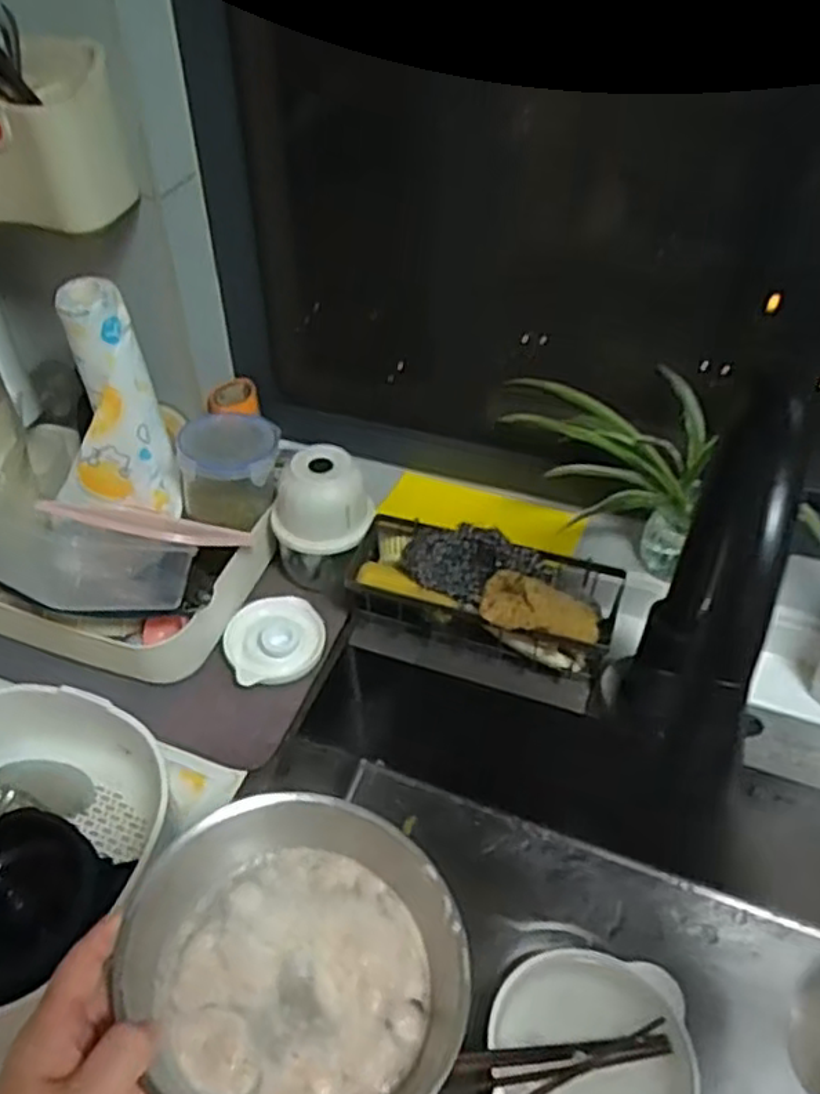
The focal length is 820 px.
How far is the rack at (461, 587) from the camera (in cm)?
74.9
